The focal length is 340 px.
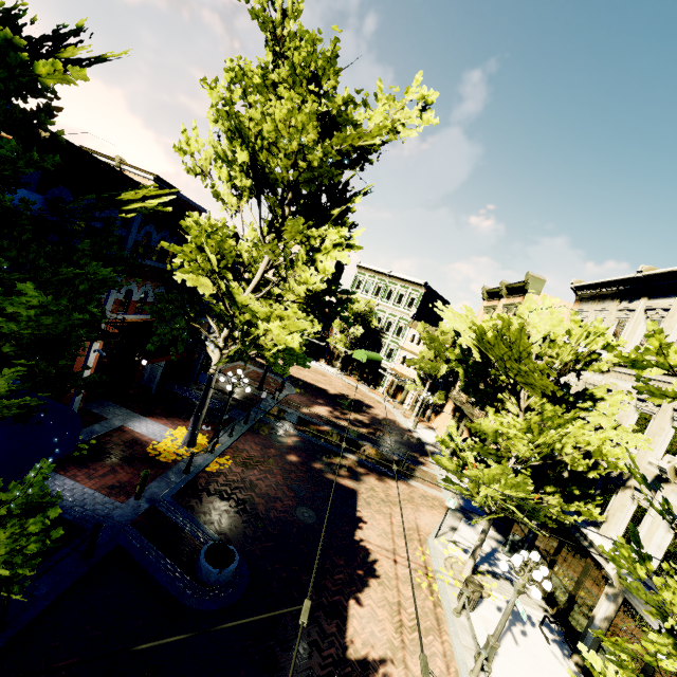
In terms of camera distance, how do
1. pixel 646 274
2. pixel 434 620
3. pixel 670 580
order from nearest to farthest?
pixel 670 580 < pixel 434 620 < pixel 646 274

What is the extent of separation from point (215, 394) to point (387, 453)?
12091mm

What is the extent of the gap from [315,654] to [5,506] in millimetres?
7656

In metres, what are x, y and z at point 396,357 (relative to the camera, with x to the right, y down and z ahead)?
(7.00, 2.25, 41.09)

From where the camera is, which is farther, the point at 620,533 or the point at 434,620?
the point at 620,533

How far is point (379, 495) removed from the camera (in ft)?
56.1

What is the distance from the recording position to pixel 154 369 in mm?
17672

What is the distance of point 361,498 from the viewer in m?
16.1

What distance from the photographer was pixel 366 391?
39.4 meters

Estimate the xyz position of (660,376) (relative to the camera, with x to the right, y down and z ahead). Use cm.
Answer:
(1181, 138, 1241)

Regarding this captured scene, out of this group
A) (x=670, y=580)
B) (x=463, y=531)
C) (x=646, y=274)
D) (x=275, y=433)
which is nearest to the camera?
(x=670, y=580)

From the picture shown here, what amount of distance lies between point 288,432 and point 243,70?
668 inches

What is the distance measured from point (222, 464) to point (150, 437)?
3.17m

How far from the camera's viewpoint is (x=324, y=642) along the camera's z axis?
8672mm

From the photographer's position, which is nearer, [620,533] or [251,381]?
[620,533]

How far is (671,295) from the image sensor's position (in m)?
13.5

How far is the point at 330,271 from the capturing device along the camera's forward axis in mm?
11117

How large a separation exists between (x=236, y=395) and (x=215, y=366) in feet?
30.6

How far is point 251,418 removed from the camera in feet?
64.8

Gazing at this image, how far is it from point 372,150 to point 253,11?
5.78 metres

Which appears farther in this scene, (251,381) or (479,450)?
(251,381)

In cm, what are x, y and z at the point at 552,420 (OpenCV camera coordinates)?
(697, 267, 1102)

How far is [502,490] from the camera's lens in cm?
1141
